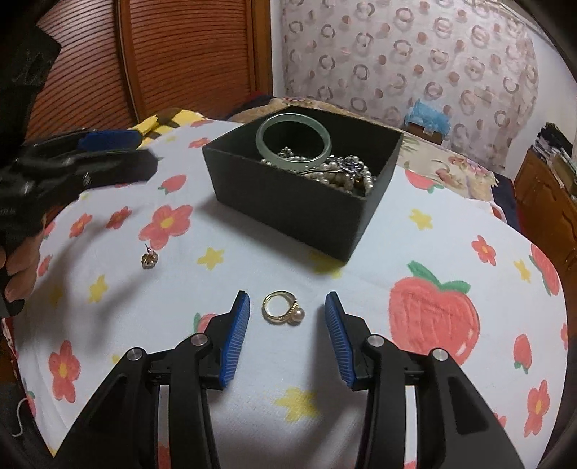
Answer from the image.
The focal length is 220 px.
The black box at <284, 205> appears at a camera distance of 6 inches.
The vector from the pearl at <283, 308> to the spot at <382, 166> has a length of 6 inches.
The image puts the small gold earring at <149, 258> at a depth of 6 inches.
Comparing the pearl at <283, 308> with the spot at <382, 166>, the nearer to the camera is the pearl at <283, 308>.
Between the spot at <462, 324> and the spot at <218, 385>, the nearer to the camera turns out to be the spot at <218, 385>.
